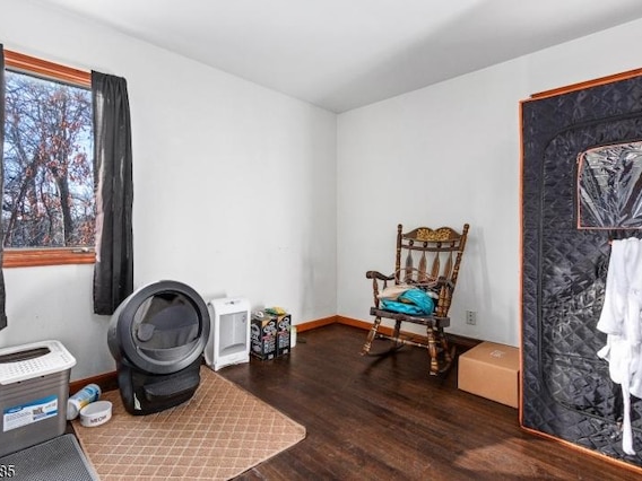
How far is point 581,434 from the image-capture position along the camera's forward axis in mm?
1695

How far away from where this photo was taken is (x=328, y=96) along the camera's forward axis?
11.6ft

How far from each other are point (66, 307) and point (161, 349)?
0.72 meters

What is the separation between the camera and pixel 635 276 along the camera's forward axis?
1.52 meters

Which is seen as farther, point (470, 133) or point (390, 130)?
point (390, 130)

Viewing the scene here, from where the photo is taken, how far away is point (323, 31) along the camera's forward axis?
2373mm

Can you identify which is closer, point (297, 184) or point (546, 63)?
point (546, 63)

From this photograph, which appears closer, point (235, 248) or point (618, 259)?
point (618, 259)

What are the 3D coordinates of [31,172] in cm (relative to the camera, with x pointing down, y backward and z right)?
(-41, -210, -173)

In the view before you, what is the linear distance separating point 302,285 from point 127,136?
82.3 inches

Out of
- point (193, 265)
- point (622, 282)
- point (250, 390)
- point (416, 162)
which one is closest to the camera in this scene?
point (622, 282)

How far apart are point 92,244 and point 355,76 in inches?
95.6

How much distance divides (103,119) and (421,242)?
8.60ft

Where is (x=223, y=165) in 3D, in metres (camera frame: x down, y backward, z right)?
(-0.64, -3.00, -0.83)

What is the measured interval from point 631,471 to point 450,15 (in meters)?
2.52

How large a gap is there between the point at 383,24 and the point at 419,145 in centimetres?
128

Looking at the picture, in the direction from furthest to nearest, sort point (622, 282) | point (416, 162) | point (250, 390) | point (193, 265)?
point (416, 162)
point (193, 265)
point (250, 390)
point (622, 282)

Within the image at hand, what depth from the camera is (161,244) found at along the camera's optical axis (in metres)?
2.64

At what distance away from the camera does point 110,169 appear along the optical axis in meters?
2.27

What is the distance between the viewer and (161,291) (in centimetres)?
210

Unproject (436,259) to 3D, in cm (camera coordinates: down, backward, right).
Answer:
(16, -309, 100)

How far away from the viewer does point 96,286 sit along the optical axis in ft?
7.44

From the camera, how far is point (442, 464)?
1.59 meters
